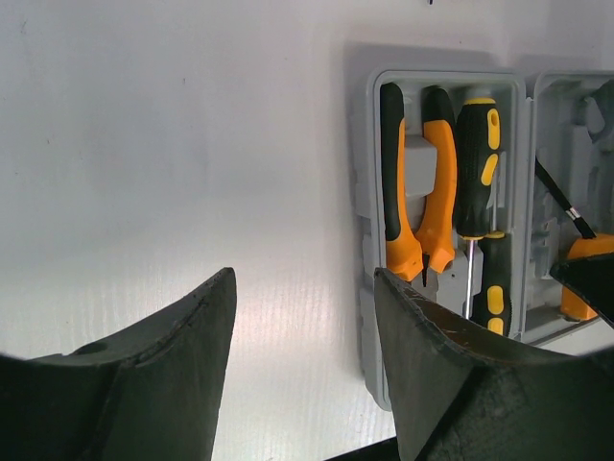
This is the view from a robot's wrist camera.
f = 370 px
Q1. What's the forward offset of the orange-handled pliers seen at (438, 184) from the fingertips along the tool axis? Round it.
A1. ~9 centimetres

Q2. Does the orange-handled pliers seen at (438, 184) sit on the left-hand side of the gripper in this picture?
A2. nope

